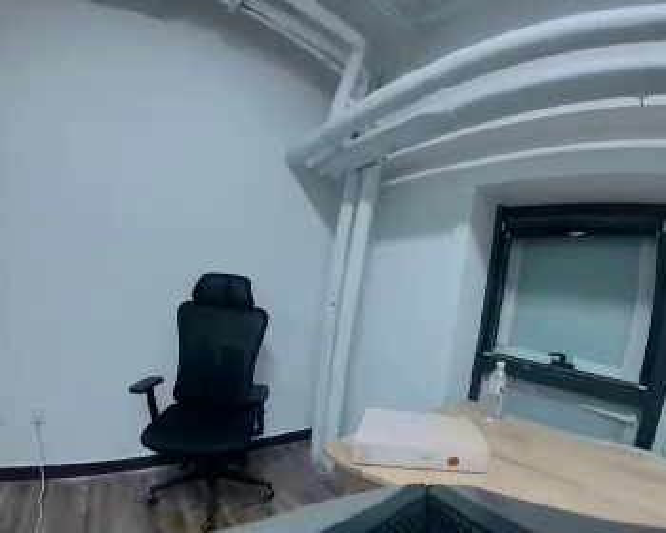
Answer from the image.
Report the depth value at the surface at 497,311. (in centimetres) The camera is 139.4 centimetres from the surface at 497,311.
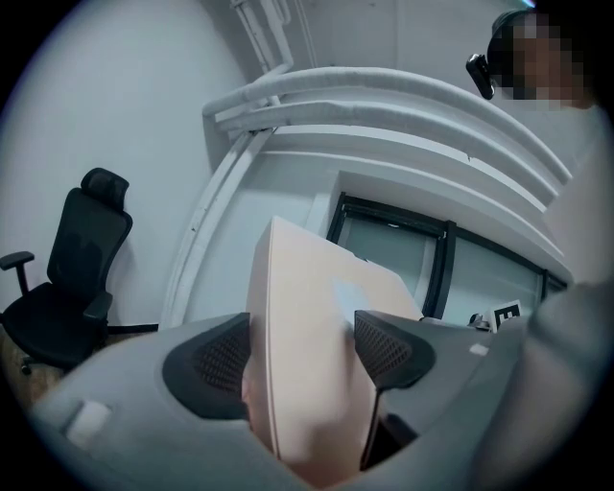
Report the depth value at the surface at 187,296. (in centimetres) The camera is 77.2 centimetres from the surface at 187,296.
